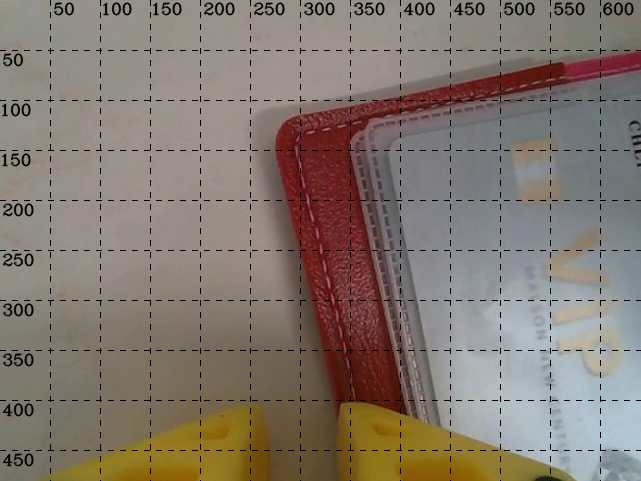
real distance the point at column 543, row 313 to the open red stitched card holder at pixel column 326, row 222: 1.7 in.
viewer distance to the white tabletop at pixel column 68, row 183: 3.3 in.
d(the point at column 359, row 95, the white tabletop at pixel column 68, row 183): 2.1 in.
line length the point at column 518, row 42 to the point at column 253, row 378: 3.3 in.
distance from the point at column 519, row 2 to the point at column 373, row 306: 2.7 in.
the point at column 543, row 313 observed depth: 3.8 in.
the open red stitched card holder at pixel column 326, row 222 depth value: 3.6 in.
